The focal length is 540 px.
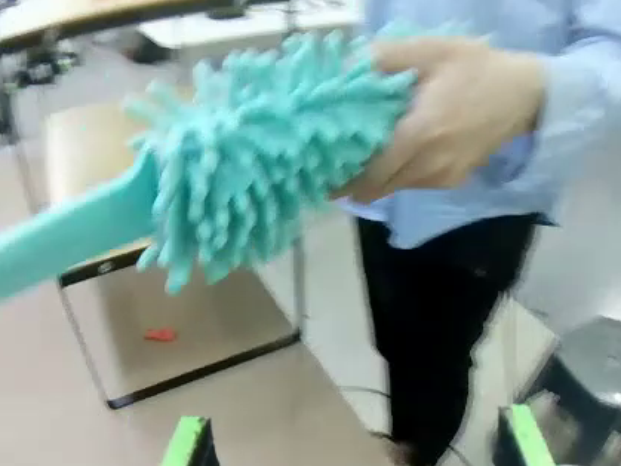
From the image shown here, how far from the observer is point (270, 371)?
50.6cm

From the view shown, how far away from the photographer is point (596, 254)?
209.4 cm

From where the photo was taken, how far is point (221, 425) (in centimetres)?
45.4

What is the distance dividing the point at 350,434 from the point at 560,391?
0.816m

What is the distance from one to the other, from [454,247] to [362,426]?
31.8 cm

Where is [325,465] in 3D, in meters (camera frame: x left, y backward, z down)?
(-0.012, -0.417, 0.193)

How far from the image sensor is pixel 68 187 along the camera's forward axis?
495 millimetres

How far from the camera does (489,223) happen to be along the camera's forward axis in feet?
2.151

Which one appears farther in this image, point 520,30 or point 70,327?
point 70,327

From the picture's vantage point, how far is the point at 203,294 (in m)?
0.605

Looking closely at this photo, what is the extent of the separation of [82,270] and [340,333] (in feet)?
4.668

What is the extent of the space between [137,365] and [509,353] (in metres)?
1.406

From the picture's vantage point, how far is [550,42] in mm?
489

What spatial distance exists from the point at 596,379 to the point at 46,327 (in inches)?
40.48

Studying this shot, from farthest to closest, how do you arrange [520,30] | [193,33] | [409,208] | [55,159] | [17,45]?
1. [193,33]
2. [409,208]
3. [55,159]
4. [520,30]
5. [17,45]

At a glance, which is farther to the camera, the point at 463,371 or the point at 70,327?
the point at 463,371

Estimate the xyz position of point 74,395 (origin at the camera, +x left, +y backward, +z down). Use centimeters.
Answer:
(23.5, -48.0, 15.8)

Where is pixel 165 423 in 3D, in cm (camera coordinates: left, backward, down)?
(13.3, -45.4, 17.2)

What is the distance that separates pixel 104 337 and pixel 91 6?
1.177 feet

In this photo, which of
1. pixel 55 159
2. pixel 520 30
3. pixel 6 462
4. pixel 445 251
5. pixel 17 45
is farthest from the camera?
pixel 445 251

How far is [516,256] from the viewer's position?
701mm

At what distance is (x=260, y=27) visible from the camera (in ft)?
6.075

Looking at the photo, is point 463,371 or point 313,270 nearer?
point 463,371
